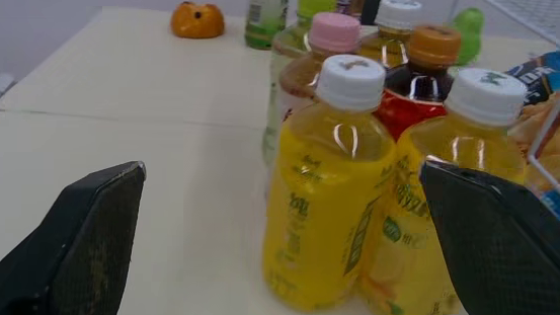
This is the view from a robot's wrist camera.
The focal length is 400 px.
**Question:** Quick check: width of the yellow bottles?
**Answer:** 5.8 centimeters

